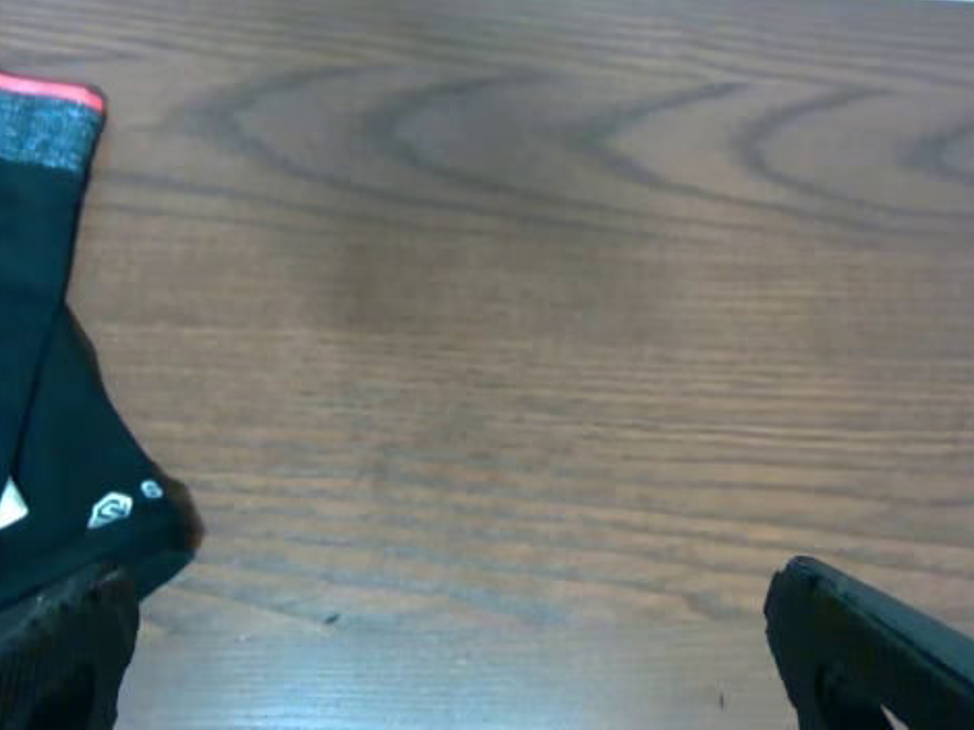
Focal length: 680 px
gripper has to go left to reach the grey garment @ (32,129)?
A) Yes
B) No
A)
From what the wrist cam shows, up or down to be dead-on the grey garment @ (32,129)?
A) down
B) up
B)
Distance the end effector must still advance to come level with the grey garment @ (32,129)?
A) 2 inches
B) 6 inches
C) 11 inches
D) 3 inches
C)
